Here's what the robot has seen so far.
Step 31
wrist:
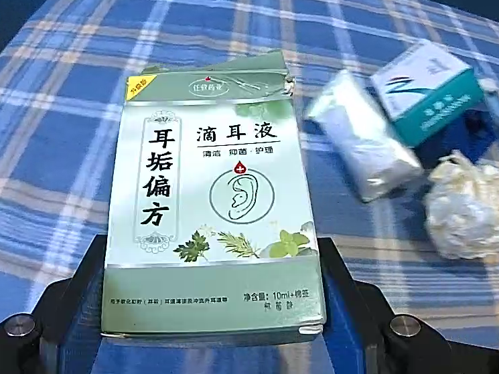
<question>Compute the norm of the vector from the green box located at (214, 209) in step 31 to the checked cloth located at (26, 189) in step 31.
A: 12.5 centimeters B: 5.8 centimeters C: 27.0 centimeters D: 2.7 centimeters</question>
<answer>A</answer>
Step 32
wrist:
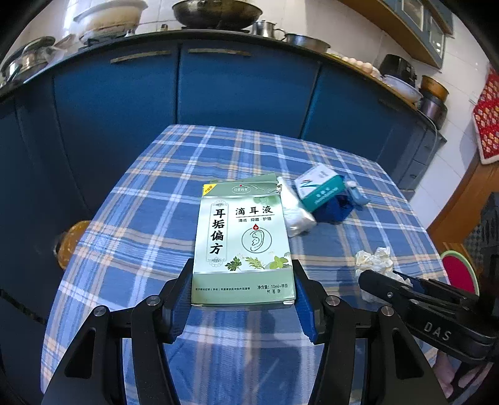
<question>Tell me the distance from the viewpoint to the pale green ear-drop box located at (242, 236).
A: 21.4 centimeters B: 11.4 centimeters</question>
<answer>B</answer>
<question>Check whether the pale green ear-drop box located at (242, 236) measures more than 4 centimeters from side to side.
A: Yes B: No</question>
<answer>A</answer>
